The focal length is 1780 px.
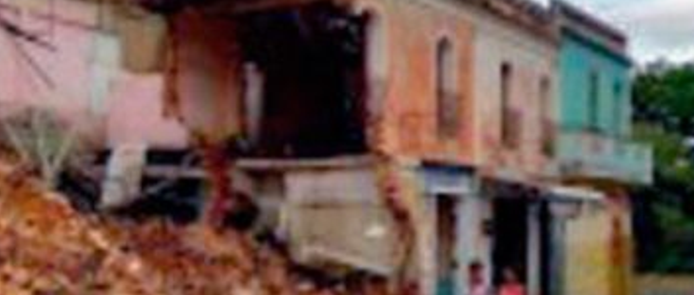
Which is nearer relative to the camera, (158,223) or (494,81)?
(158,223)

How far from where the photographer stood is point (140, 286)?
879 inches

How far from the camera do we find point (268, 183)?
30620 mm

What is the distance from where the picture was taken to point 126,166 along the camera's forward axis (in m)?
30.3

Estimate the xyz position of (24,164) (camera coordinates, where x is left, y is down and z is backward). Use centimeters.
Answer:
(462, 24, -2525)

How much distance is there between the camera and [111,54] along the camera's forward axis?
3625 centimetres

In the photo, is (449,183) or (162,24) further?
(162,24)

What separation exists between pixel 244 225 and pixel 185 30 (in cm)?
428

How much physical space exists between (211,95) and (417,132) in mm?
4277

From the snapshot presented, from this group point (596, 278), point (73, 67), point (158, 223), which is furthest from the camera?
point (596, 278)

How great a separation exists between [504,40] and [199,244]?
11.0 metres

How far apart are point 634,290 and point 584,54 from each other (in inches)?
412

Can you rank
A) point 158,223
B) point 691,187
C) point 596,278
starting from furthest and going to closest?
point 691,187
point 596,278
point 158,223

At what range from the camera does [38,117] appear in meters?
31.5

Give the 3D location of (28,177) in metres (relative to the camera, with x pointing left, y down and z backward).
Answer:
(4.38, 0.42, -24.23)

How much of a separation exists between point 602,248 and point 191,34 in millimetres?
15080

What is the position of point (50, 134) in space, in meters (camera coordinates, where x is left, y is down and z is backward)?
(5.14, -0.22, -30.51)

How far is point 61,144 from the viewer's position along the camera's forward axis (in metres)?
29.6

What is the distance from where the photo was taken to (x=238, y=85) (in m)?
34.0

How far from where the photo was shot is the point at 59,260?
21.8 m

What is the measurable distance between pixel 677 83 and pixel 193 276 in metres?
48.0

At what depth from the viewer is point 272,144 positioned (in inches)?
1353

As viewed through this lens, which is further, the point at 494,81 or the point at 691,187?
the point at 691,187
